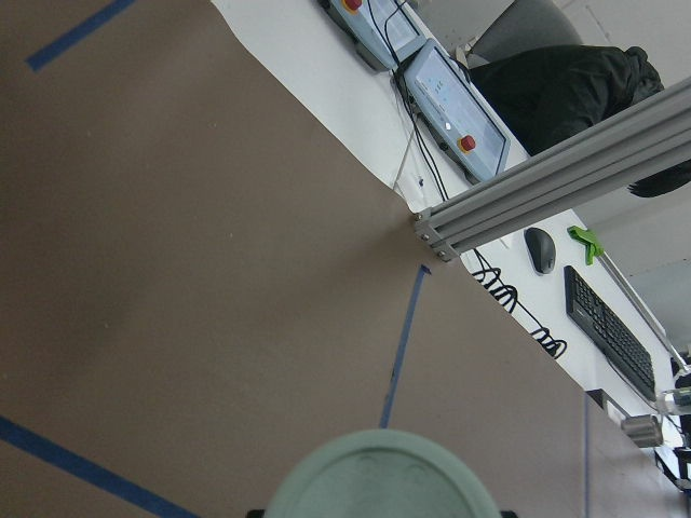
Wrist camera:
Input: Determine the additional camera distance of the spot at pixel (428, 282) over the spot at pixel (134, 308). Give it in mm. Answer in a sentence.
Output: The spot at pixel (428, 282) is farther by 250 millimeters.
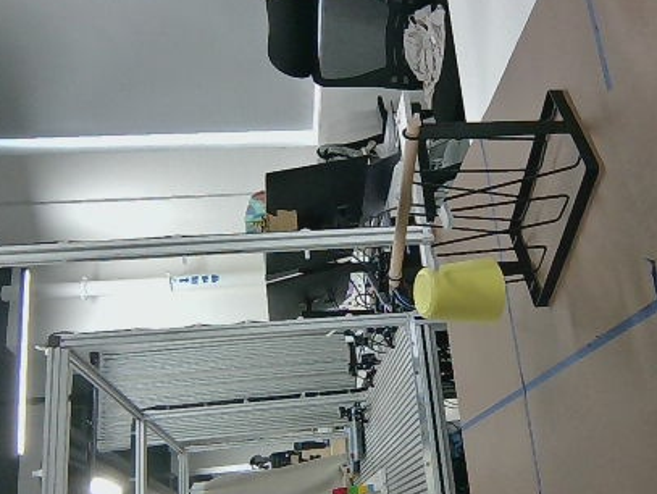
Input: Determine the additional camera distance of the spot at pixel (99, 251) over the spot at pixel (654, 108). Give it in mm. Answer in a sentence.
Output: The spot at pixel (99, 251) is farther by 841 millimeters.
